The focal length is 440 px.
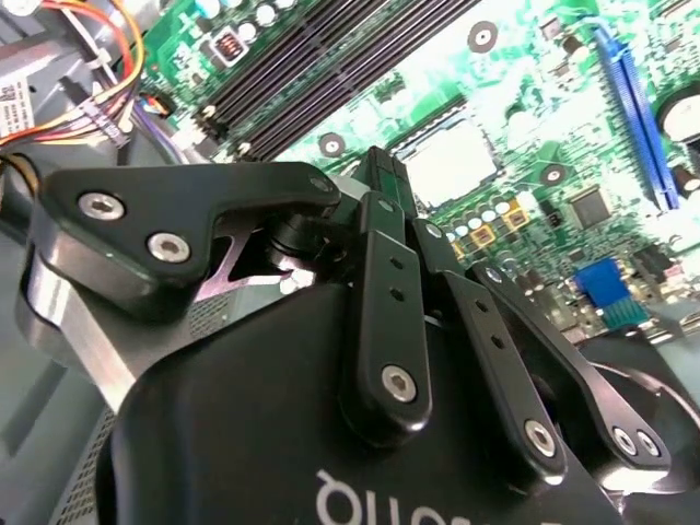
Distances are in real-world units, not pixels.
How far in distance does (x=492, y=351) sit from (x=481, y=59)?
0.435 feet

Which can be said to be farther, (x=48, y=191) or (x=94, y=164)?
(x=94, y=164)

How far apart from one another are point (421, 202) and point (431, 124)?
3.8 cm

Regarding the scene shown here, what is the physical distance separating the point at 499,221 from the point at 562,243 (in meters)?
0.040

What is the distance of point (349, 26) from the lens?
16.1 cm

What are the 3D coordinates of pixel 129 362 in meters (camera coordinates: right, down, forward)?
(-0.034, 0.016, 0.067)

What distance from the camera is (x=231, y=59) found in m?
0.166

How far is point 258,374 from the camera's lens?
6.6 centimetres

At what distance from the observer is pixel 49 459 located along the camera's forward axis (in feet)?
0.595

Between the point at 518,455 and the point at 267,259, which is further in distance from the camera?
the point at 267,259

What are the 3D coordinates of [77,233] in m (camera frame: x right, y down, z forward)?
(-0.042, -0.004, 0.067)

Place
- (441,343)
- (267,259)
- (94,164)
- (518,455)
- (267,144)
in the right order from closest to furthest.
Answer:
(518,455) < (441,343) < (267,259) < (267,144) < (94,164)

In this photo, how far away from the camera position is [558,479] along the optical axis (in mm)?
70

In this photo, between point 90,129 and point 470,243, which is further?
point 470,243

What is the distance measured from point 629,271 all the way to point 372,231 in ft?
0.670

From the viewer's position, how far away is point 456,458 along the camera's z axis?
7.1 centimetres

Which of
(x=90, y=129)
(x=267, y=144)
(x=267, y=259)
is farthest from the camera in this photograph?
(x=267, y=144)

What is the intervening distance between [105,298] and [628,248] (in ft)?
0.825

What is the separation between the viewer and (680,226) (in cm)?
22.5

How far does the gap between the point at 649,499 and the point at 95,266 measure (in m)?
0.196

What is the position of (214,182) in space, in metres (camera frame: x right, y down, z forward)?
(-0.029, -0.017, 0.096)

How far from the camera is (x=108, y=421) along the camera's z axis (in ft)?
0.625

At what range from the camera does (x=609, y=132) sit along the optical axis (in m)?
0.192
